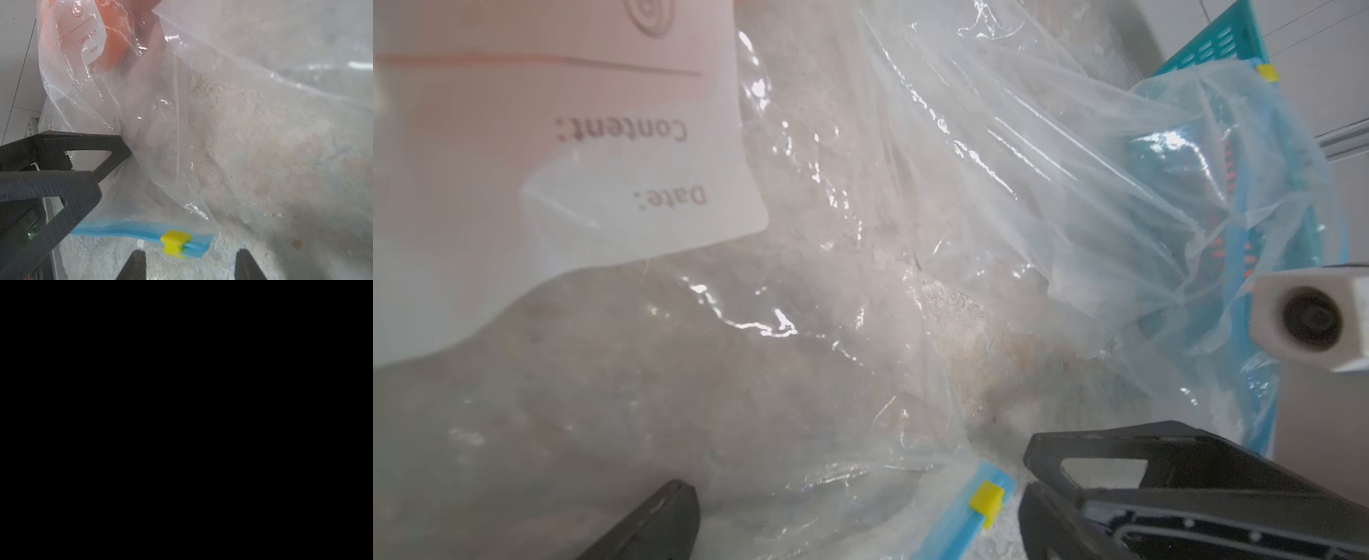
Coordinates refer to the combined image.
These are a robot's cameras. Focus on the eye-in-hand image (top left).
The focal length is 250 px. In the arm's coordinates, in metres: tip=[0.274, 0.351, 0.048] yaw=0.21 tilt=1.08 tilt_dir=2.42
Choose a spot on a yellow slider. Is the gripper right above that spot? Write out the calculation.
Yellow slider: at (175, 243)
Where the gripper would land: (252, 245)
Gap right in the image: about -0.030 m
Gap up in the image: about -0.001 m
Image right, in the arm's axes = (cos(yaw), sin(yaw)) = (cos(0.21), sin(0.21)) = (0.978, 0.208)
Image up, in the arm's axes = (-sin(yaw), cos(yaw)) = (-0.208, 0.978)
Move = gap right * image right + gap up * image up = -0.030 * (0.978, 0.208) + (-0.001) * (-0.208, 0.978) = (-0.029, -0.007) m
Goal = tip + move = (0.274, 0.351) + (-0.029, -0.007) = (0.245, 0.344) m
Length of the move = sqrt((-0.029)^2 + (-0.007)^2) = 0.030 m
Lined up (within 0.02 m)? 0.030 >= 0.02, so no
